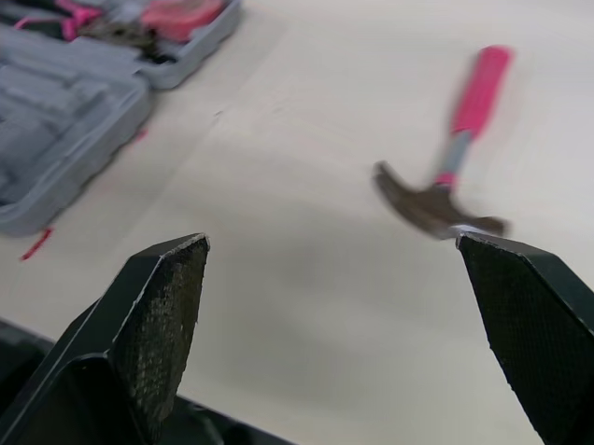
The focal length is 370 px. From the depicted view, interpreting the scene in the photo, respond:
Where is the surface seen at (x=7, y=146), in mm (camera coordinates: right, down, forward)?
(-160, -42, 200)

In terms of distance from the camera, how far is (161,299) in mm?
69

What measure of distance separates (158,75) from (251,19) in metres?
0.104

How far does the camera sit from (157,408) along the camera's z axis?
0.066 meters

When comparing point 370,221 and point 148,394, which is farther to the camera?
point 370,221

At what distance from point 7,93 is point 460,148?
0.917 feet

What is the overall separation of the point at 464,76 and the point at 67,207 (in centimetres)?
26.9

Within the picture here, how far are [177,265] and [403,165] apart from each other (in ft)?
0.541

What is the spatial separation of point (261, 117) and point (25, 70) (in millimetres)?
158

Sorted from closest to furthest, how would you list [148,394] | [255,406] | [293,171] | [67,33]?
[148,394] → [255,406] → [293,171] → [67,33]

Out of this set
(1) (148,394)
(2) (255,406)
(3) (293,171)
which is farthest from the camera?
(3) (293,171)

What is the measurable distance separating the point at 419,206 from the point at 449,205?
0.051ft

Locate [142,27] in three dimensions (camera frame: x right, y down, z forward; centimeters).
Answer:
(-11.5, -14.5, 27.0)

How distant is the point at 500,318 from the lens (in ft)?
0.263

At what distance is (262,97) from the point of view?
0.245m

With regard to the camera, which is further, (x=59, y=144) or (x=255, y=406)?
(x=59, y=144)

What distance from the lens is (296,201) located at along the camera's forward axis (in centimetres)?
19.8

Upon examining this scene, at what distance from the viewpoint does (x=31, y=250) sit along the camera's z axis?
0.177m

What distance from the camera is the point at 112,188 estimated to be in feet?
0.654

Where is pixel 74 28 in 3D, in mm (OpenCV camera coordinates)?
(-160, -140, 261)

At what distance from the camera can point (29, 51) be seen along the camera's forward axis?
24.6 cm

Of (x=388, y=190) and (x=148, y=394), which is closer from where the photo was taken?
(x=148, y=394)

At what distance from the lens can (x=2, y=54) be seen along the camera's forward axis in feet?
0.802
